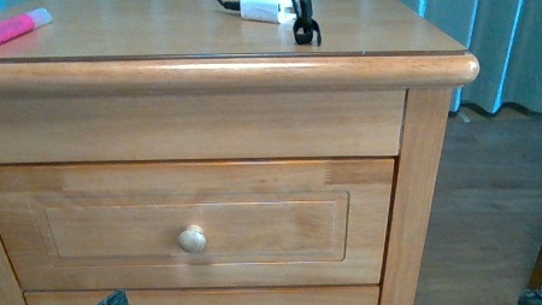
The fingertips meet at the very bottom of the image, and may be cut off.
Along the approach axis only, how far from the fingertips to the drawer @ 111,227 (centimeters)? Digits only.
29.8

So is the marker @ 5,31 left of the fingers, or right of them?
left

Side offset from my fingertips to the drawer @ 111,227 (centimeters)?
left by 16.7

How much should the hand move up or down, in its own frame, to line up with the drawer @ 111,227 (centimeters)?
down by 18.2

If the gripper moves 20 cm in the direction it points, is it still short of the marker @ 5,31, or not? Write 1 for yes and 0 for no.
1

